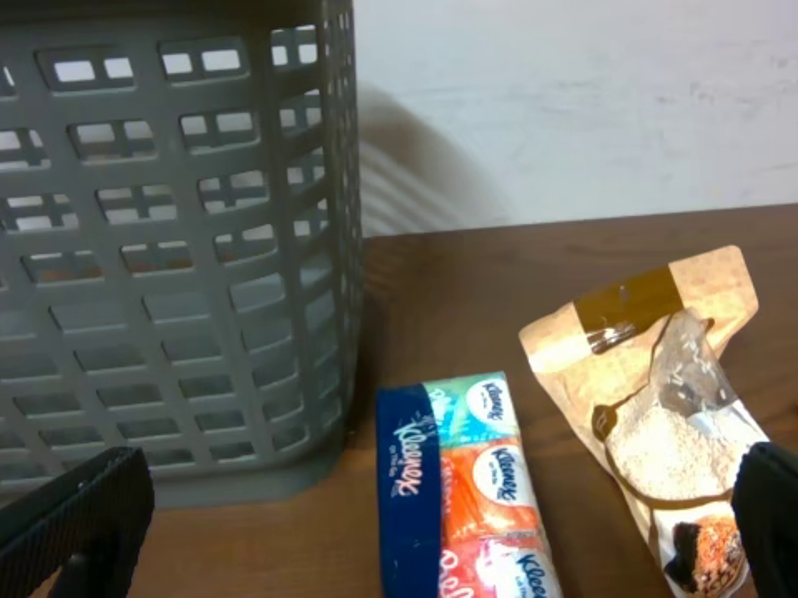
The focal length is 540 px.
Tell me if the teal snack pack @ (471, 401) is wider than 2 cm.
Yes

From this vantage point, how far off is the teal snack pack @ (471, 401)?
0.289 m

